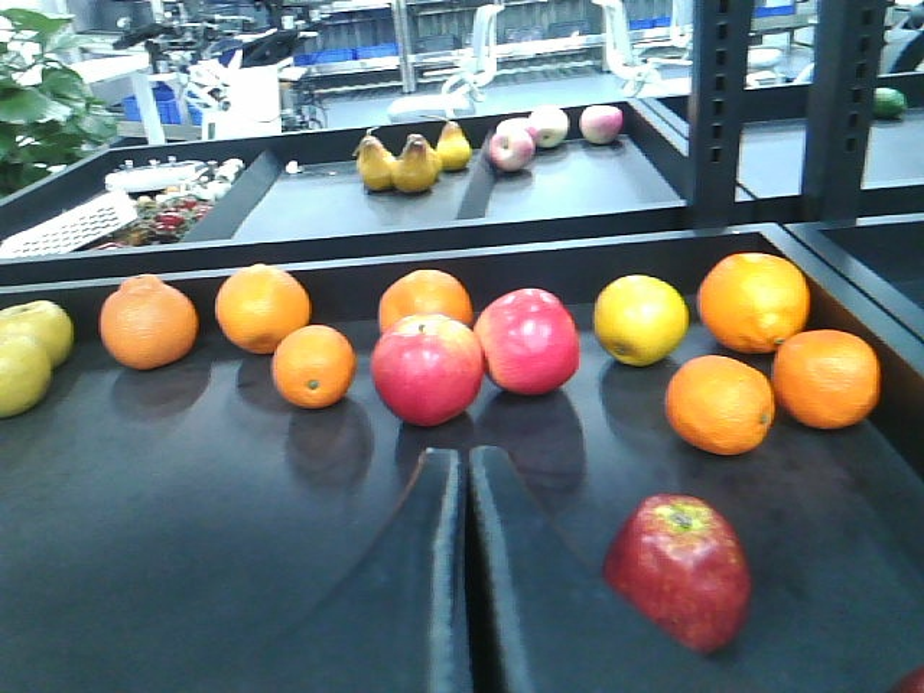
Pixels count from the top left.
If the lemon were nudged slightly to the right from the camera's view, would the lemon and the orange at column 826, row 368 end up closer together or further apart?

closer together

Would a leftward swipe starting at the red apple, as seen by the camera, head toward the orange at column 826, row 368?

no

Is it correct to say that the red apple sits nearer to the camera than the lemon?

yes

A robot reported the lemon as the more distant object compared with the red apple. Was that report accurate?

yes

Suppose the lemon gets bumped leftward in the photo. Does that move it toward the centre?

yes

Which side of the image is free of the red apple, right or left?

left

